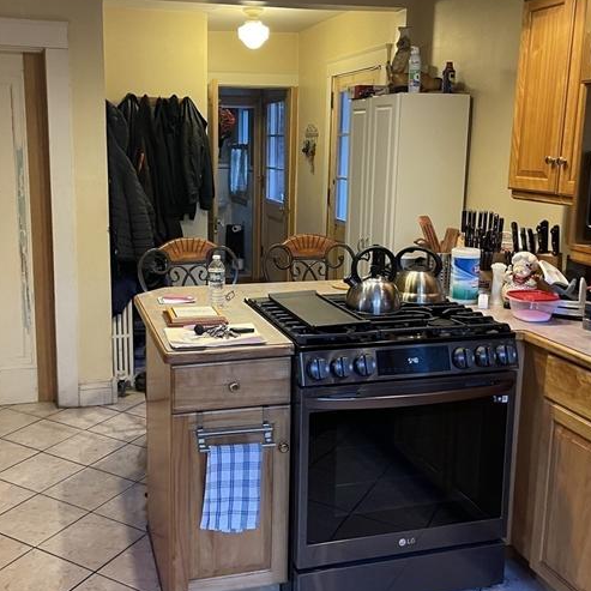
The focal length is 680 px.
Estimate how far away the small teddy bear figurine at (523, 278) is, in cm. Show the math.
Edges: (517, 252), (506, 300)
Physical span ≈ 18.5 cm
Span in the image = √((517 - 506)² + (300 - 252)²) = 49 px
Distance = focal length × physical span / span in the image = 680 × 18.5 / 49 = 256.7 cm
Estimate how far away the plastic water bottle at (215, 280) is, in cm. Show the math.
Edges: (216, 252), (216, 309)
Physical span ≈ 22.1 cm
Span in the image = 309 - 252 = 57 px
Distance = focal length × physical span / span in the image = 680 × 22.1 / 57 = 263.6 cm
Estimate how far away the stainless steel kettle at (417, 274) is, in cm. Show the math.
Edges: (420, 244), (420, 305)
Physical span ≈ 22.5 cm
Span in the image = 305 - 244 = 61 px
Distance = focal length × physical span / span in the image = 680 × 22.5 / 61 = 250.8 cm
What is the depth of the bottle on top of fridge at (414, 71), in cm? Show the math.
Edges: (415, 45), (414, 92)
Physical span ≈ 24.3 cm
Span in the image = √((415 - 414)² + (92 - 45)²) = 47 px
Distance = focal length × physical span / span in the image = 680 × 24.3 / 47 = 351.6 cm
